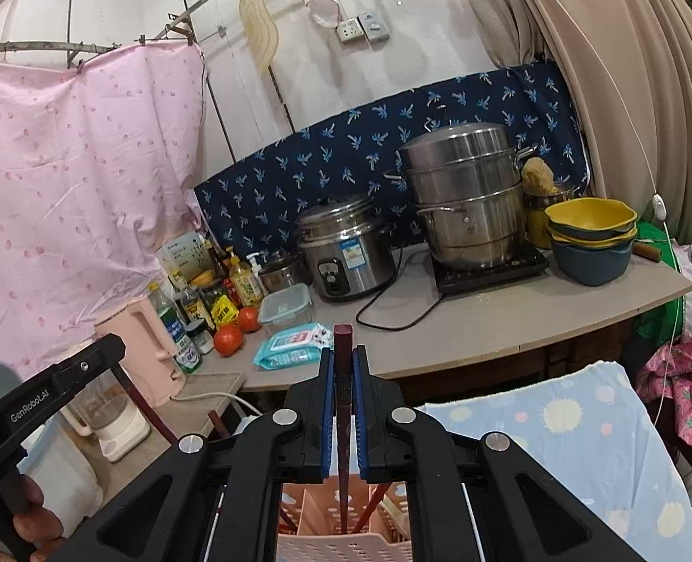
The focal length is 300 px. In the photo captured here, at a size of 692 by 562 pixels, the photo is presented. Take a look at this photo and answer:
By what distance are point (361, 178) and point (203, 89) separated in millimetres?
811

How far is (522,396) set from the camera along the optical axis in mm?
383

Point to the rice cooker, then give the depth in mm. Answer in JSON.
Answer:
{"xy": [347, 246], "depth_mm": 770}

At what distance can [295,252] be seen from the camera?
114.0 centimetres

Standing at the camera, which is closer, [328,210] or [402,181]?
[328,210]

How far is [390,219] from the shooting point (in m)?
1.037

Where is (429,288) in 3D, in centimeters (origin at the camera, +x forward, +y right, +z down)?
(75.8, 21.4, 2.0)

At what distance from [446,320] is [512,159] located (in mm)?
384

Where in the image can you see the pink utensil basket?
[342, 547]

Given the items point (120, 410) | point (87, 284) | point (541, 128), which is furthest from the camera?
point (541, 128)

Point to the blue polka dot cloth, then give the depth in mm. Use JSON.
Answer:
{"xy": [562, 442], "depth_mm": 279}

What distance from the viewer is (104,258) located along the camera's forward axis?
672 mm

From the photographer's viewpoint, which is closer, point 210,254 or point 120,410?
point 120,410

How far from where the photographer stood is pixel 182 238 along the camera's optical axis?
1.044m

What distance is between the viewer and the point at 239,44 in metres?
0.903

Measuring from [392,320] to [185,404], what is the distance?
0.505 metres

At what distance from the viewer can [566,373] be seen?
0.596m

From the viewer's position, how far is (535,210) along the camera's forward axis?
27.33 inches

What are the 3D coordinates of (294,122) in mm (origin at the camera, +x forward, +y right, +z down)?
(1026, -192, -599)

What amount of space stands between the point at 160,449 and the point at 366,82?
48.12 inches
